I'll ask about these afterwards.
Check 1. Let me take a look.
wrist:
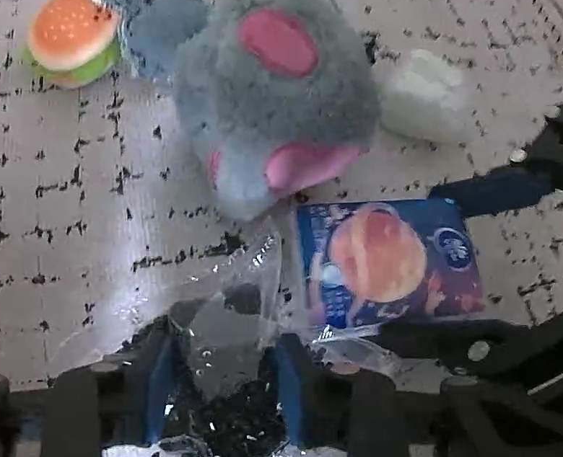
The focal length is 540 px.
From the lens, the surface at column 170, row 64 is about 25.2 centimeters away.
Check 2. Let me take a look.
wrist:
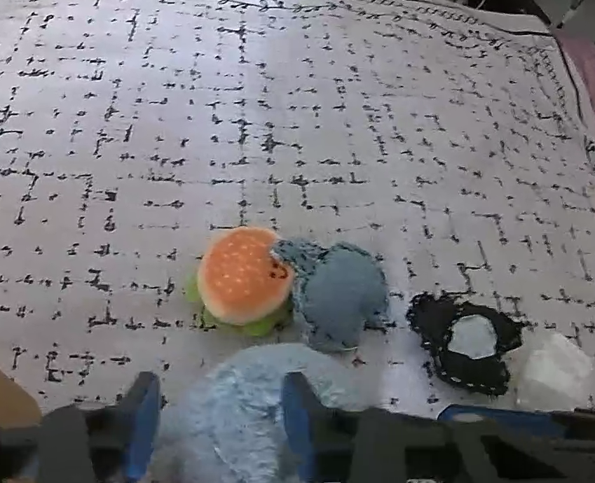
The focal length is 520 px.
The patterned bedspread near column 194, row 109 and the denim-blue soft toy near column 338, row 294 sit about 19.8 centimeters from each other.
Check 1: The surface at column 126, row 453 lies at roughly 18.6 centimeters from the camera.
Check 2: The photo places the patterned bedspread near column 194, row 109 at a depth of 38.3 centimeters.
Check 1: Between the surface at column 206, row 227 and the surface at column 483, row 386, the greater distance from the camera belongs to the surface at column 206, row 227.
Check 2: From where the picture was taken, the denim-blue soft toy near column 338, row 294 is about 26.9 centimeters away.
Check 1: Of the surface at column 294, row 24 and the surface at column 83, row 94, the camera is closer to the surface at column 294, row 24.
